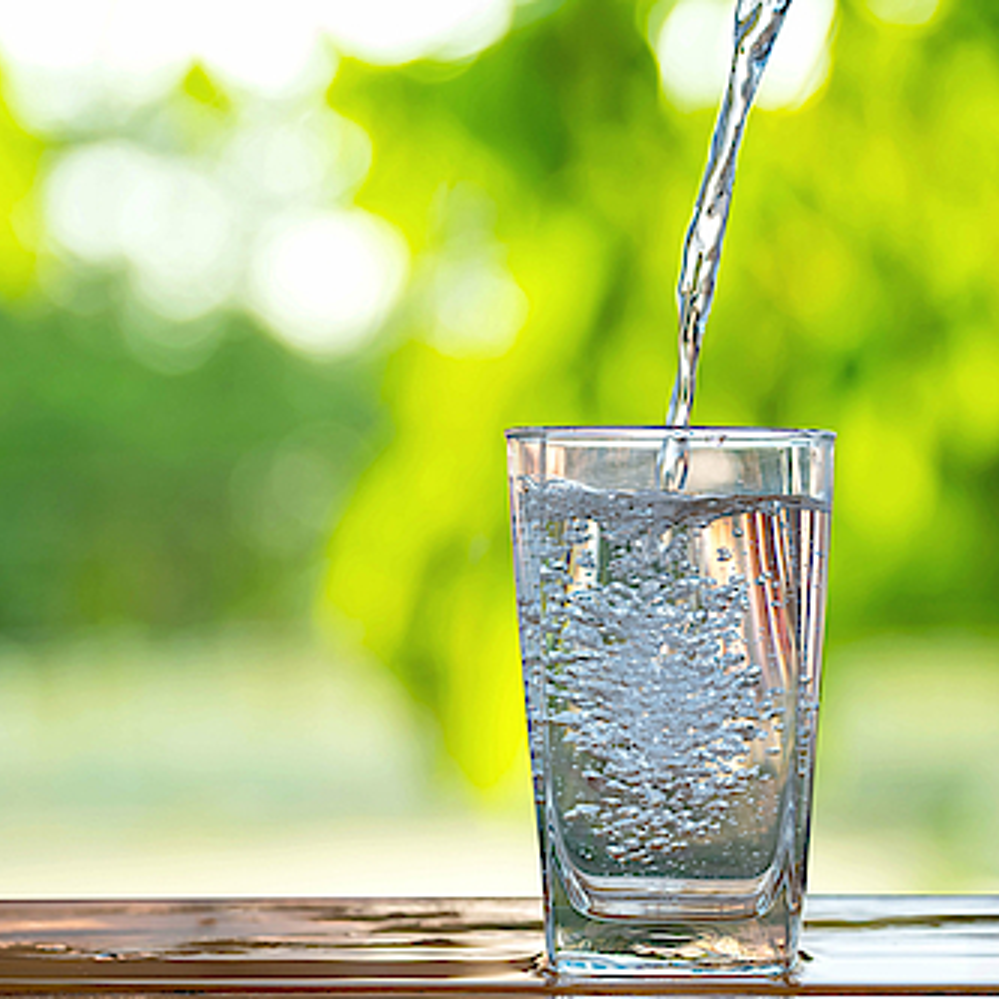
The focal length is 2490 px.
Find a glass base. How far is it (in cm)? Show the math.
Location: (673, 943)
Edge pixels: (550, 943), (796, 943)
Apparent size = 796 - 550 = 246 px
Actual size ≈ 5.7 cm
Distance = focal length * actual size / apparent size = 2490 * 5.7 / 246 = 57.7 cm
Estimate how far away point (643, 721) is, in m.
0.573
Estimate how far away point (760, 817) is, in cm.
57.6
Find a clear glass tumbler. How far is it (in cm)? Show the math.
Location: (670, 691)
Edge pixels: (670, 433), (676, 973)
Apparent size = sqrt((676 - 670)^2 + (973 - 433)^2) = 540 px
Actual size ≈ 12.4 cm
Distance = focal length * actual size / apparent size = 2490 * 12.4 / 540 = 57.2 cm
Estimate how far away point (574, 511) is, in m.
0.576
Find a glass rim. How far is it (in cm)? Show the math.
Location: (673, 433)
Edge pixels: (505, 433), (835, 436)
Apparent size = sqrt((835 - 505)^2 + (436 - 433)^2) = 330 px
Actual size ≈ 7.6 cm
Distance = focal length * actual size / apparent size = 2490 * 7.6 / 330 = 57.3 cm
